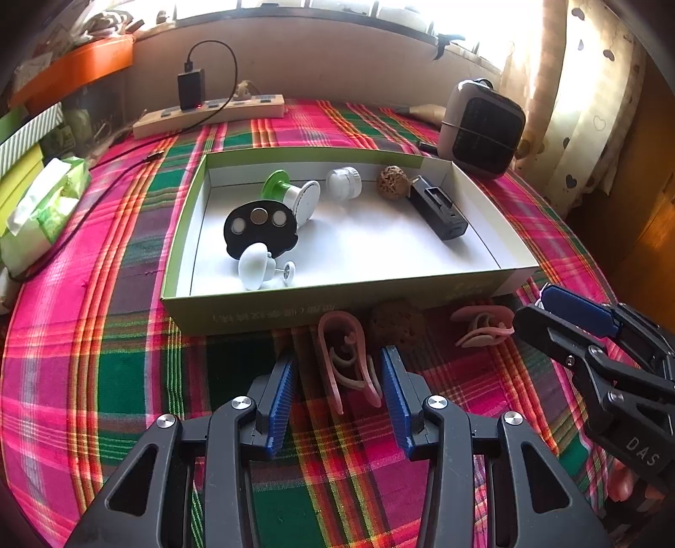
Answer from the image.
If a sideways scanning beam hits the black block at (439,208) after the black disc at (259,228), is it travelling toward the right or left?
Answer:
Right
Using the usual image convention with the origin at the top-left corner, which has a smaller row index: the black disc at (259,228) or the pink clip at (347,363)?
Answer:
The black disc
